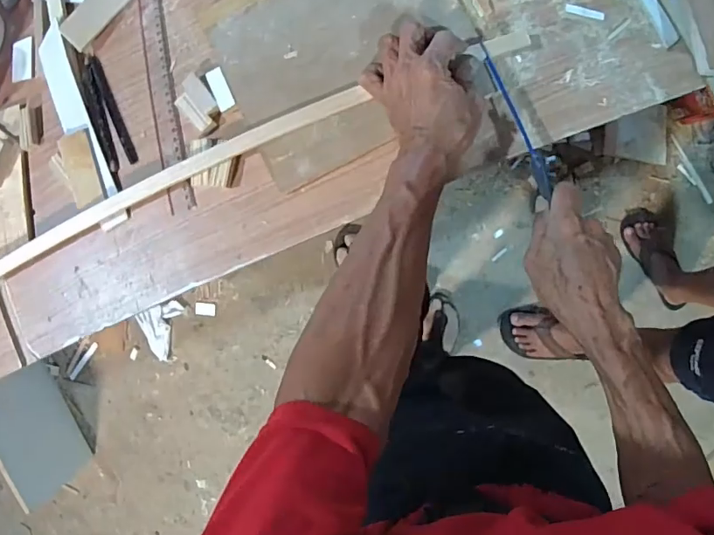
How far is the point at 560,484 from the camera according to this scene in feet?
1.377

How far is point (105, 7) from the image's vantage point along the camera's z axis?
49.8 centimetres

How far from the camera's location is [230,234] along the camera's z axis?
20.48 inches

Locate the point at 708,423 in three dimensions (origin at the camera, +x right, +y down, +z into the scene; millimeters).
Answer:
(1025, 475, 1295)

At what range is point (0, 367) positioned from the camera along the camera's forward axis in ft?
1.800

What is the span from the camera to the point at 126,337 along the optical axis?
4.384 feet

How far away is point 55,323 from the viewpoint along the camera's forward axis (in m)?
0.542

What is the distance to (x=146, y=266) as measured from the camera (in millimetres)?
529

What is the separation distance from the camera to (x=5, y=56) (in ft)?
1.711

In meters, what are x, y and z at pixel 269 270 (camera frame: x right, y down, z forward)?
(-0.213, 0.007, 1.297)

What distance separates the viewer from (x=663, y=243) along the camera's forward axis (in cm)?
125.1

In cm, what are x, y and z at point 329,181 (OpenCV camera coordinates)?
(-2.6, -8.0, 50.4)

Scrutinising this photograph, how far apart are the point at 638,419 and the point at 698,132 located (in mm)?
1184
